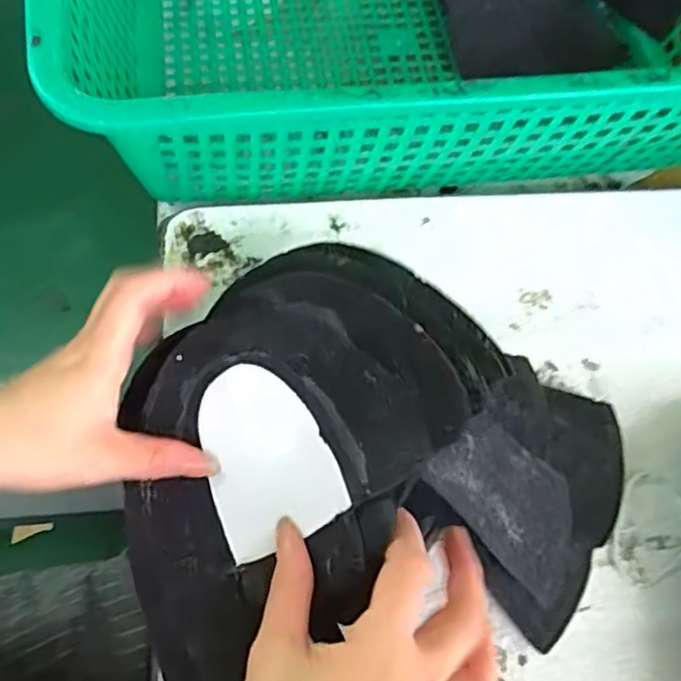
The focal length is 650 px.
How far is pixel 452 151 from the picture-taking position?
1.299ft

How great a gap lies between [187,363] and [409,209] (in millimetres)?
186

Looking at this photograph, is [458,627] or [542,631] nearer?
[458,627]

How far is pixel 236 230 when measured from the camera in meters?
0.417

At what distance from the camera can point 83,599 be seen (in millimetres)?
466

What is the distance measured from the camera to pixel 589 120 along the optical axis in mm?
383

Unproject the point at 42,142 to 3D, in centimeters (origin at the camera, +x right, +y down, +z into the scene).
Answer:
(-69.8, -46.8, 142.1)

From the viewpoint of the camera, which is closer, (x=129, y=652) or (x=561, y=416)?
(x=561, y=416)

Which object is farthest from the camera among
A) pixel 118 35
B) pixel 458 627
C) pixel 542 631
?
pixel 118 35

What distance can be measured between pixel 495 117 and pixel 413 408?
0.572ft

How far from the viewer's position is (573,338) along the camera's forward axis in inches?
16.40

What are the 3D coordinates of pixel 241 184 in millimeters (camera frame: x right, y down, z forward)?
(-65, -101, 404)

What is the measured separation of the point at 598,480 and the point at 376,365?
0.522 ft

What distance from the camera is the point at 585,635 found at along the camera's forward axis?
14.29 inches

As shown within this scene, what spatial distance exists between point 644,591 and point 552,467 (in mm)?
76

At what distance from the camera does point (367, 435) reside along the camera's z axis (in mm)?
300

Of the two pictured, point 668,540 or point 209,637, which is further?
point 668,540

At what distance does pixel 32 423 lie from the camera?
0.944 ft

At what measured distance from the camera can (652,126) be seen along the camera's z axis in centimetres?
40.4

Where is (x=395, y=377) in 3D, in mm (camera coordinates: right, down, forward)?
(23, 14, 301)

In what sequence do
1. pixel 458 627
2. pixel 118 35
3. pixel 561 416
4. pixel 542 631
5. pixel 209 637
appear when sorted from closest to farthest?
pixel 458 627 < pixel 209 637 < pixel 542 631 < pixel 561 416 < pixel 118 35

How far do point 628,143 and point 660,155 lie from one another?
0.046m

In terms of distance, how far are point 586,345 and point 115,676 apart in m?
0.375
